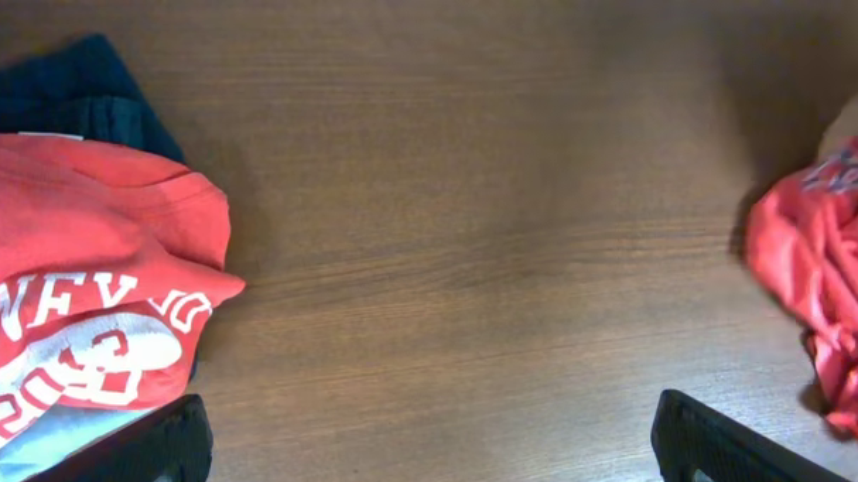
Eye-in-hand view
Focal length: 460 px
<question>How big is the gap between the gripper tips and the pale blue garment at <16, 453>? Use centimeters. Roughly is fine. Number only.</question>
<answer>30</answer>
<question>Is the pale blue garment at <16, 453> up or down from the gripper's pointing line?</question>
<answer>down</answer>
